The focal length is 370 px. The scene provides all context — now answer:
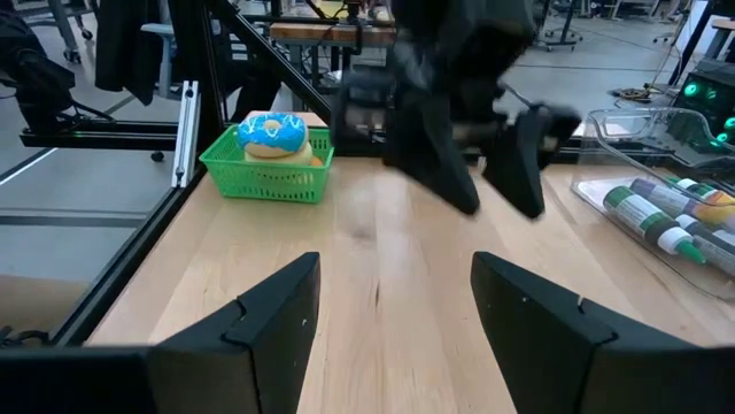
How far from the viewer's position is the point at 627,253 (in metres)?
0.401

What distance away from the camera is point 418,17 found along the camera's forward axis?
0.910 feet

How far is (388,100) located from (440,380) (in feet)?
0.665

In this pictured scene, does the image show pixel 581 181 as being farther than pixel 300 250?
Yes

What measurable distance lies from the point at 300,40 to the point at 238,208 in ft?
4.448

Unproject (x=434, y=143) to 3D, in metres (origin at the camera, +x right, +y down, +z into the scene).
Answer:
(0.044, -0.039, 0.238)

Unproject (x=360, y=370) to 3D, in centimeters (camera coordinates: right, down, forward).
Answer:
(-0.4, 12.3, 27.4)

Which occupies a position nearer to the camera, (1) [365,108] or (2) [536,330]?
(2) [536,330]

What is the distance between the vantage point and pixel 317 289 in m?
0.102

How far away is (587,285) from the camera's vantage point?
0.357m

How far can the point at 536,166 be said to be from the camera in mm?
258

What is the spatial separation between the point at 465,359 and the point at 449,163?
0.512ft

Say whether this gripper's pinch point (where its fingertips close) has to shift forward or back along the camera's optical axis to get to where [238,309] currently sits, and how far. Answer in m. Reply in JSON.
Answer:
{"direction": "back", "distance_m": 0.038}

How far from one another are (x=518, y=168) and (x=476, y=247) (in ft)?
0.504

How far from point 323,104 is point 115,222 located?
1.549 m

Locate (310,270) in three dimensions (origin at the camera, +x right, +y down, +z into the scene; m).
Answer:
(-0.014, 0.016, 0.092)

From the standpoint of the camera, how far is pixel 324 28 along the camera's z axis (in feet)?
5.133

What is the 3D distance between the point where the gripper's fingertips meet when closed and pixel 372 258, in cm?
27.1

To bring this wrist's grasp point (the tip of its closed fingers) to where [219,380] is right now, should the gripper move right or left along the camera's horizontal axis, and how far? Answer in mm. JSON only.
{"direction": "left", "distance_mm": 30}

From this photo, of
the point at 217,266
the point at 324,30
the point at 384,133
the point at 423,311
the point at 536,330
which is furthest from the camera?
the point at 324,30

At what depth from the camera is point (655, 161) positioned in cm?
56.7

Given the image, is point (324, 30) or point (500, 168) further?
point (324, 30)

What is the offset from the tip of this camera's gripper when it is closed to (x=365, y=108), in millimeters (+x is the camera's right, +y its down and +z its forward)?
(-11, -83, 146)

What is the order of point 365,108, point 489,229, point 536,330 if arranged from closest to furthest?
point 536,330 < point 365,108 < point 489,229

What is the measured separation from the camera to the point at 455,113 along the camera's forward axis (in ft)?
0.878

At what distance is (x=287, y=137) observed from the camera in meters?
0.413

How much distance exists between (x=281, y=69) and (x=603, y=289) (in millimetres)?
457
